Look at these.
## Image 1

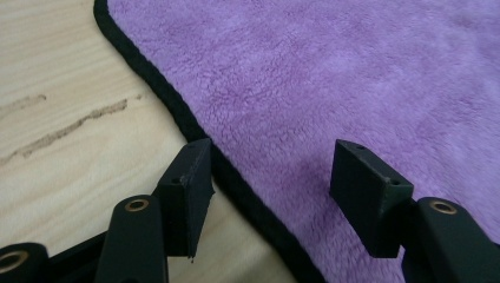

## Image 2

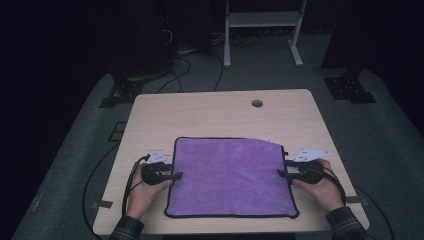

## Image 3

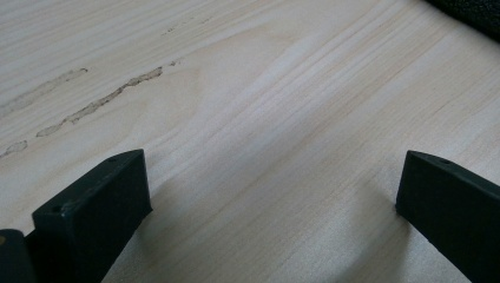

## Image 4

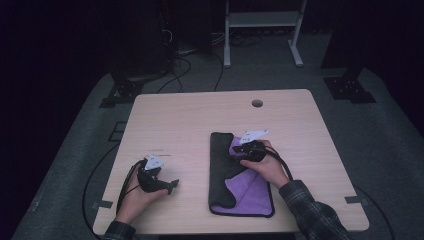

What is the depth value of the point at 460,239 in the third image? 6.2 cm
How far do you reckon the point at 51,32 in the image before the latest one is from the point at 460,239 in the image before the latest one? 19.9 cm
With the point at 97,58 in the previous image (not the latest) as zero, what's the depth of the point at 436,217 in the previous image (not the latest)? -6.5 cm
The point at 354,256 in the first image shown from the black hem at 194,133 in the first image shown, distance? 8.1 cm
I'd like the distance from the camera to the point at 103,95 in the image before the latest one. 12.3 cm
